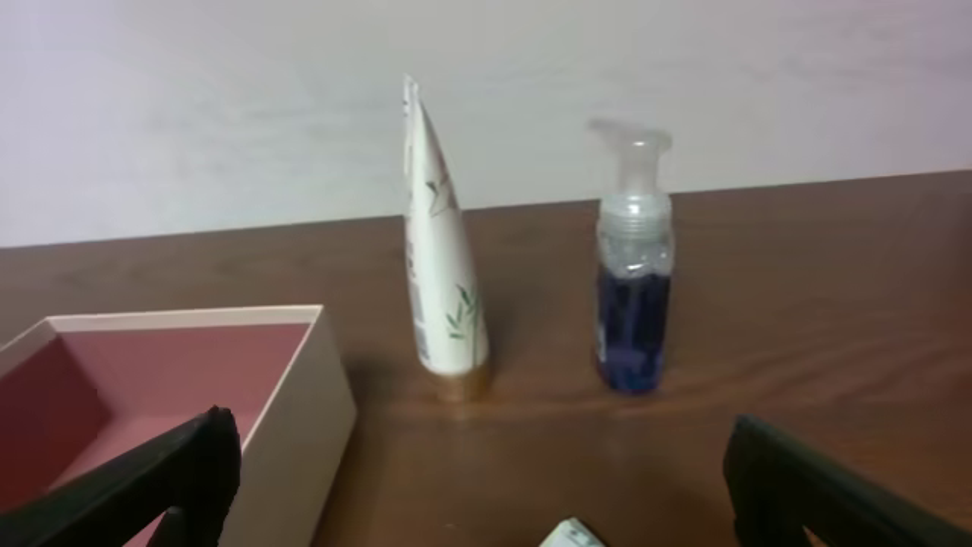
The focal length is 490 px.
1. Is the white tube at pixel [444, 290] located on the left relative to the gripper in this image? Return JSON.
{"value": true}
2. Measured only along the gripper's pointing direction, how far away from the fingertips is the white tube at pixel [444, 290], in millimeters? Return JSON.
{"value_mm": 193}
